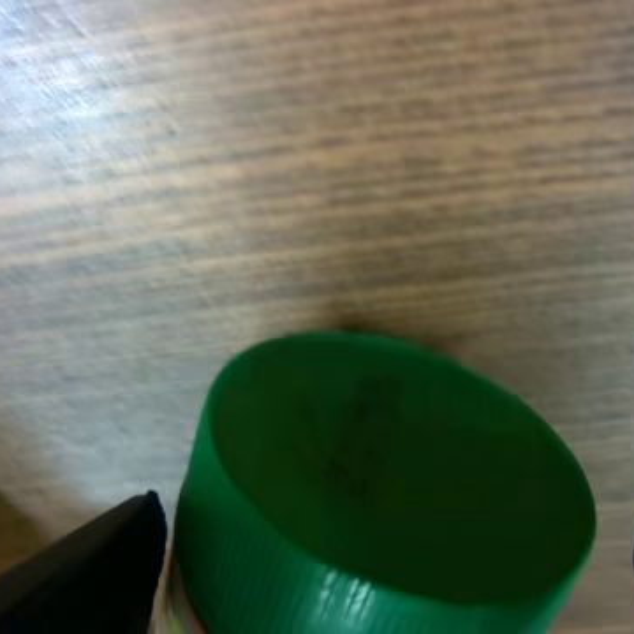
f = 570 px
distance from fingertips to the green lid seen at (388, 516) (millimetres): 22
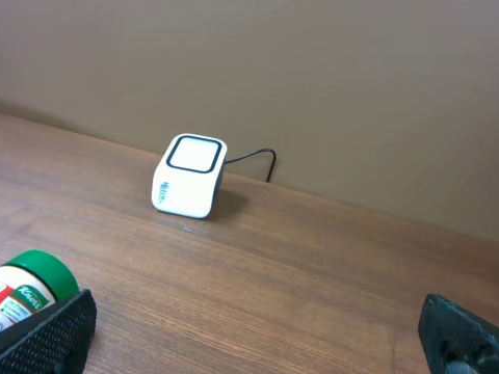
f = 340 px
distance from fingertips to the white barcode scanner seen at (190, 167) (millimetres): 417
